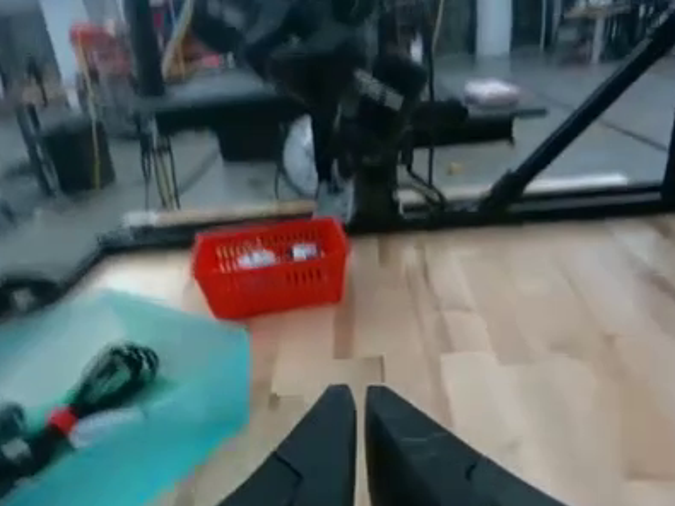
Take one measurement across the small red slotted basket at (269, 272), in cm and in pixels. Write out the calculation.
Real size ≈ 15.8 cm
Edge pixels: (194, 280), (348, 254)
Size in the image = sqrt((348 - 194)^2 + (280 - 254)^2) = 156 px
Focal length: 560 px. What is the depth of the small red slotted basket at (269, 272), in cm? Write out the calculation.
Depth = focal length * real size / size in the image = 560 * 15.8 / 156 = 56.7 cm
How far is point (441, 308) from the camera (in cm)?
58.2
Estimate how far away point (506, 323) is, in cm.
54.2
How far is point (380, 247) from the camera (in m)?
0.743
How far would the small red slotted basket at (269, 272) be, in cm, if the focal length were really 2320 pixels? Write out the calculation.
Depth = focal length * real size / size in the image = 2320 * 15.8 / 156 = 235.0 cm
